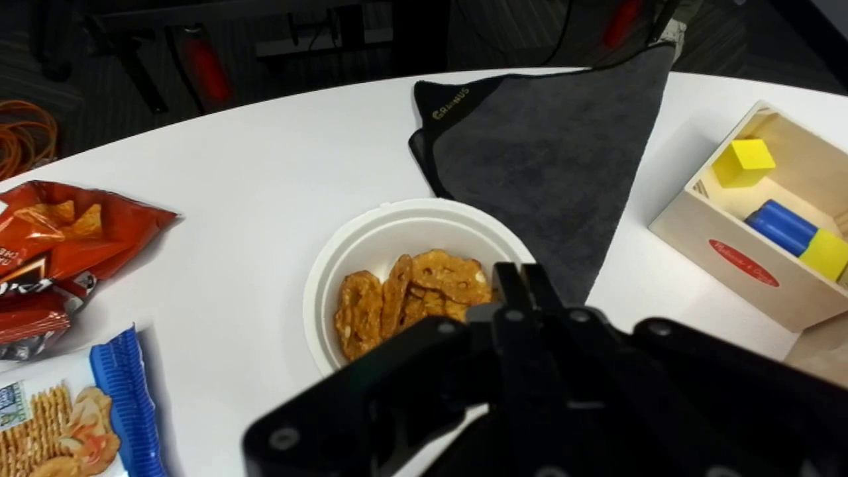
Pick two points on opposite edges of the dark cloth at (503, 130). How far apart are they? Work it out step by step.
Actual size ≈ 20.9 cm
Endpoints: (414, 99), (634, 177)
Size in pixels = √((634 − 414)² + (177 − 99)²) = 233 px
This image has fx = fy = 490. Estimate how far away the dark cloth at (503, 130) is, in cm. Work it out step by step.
Distance = focal length × actual size / size in pixels = 490 × 20.9 / 233 = 44.0 cm
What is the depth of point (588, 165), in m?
0.423
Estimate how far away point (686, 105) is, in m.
0.482
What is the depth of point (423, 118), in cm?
44.6
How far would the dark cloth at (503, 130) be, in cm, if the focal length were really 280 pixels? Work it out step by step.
Distance = focal length × actual size / size in pixels = 280 × 20.9 / 233 = 25.1 cm
